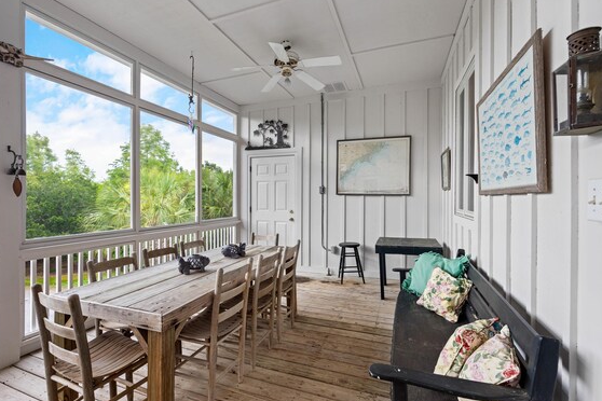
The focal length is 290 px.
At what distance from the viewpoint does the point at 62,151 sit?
280 cm

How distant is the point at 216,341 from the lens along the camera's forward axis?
1.85m

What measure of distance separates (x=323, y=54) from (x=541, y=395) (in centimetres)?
368

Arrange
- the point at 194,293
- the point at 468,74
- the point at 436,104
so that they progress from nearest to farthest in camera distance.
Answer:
the point at 194,293
the point at 468,74
the point at 436,104

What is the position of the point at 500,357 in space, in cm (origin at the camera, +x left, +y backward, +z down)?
(-81, -124, 64)

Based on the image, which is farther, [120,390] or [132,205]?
[132,205]

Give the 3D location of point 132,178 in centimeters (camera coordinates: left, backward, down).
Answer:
(205, -344, -27)

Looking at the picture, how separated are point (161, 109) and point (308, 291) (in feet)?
10.6

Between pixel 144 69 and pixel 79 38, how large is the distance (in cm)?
78

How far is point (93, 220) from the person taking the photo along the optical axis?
3.09m

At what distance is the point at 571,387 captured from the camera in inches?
43.2

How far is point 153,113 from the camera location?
12.2ft

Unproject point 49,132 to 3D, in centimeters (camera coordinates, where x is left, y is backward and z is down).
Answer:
(242, -267, -66)

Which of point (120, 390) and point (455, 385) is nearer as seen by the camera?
point (455, 385)

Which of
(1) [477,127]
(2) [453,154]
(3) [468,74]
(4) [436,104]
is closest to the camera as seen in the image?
(1) [477,127]

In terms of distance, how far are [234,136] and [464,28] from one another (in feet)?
12.6

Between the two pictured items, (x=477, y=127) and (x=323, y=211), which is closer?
(x=477, y=127)

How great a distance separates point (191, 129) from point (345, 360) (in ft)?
9.06

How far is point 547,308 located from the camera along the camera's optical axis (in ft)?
4.20

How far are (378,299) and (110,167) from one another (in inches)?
145

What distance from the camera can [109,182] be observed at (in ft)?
10.8

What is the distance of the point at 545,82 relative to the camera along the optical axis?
1312 mm

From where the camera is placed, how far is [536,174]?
1.32 m
